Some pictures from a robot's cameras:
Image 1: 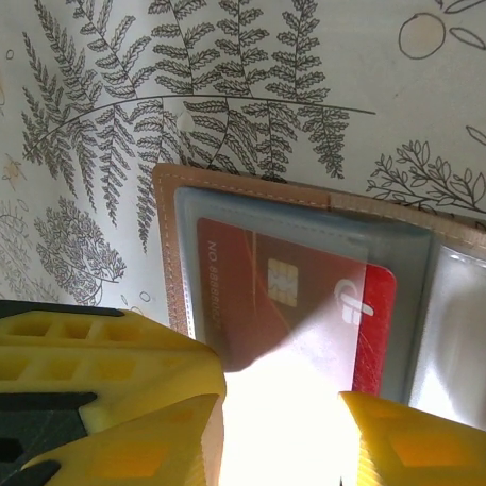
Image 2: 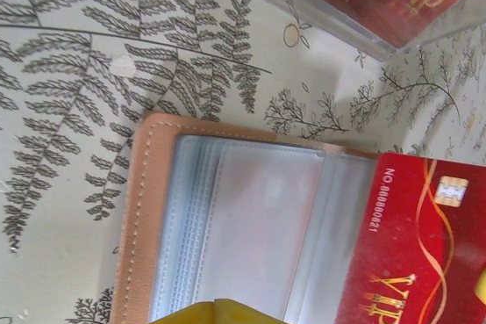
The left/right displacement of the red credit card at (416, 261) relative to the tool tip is 8 centimetres right.
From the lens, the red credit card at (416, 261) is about 13 centimetres away.
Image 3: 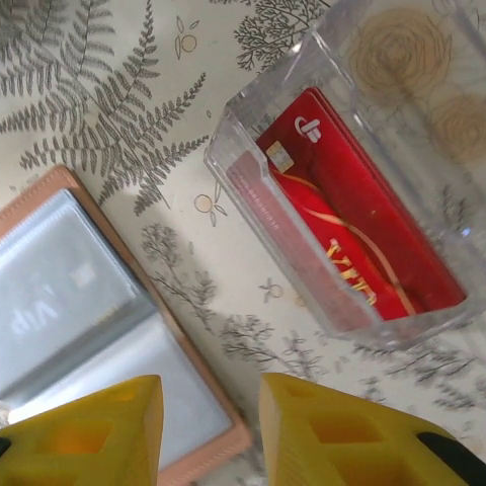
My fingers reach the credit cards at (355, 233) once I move 5 centimetres right, 2 centimetres up and 6 centimetres forward.
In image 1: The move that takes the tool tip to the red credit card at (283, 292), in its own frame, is 0 centimetres right, 2 centimetres up and 2 centimetres forward.
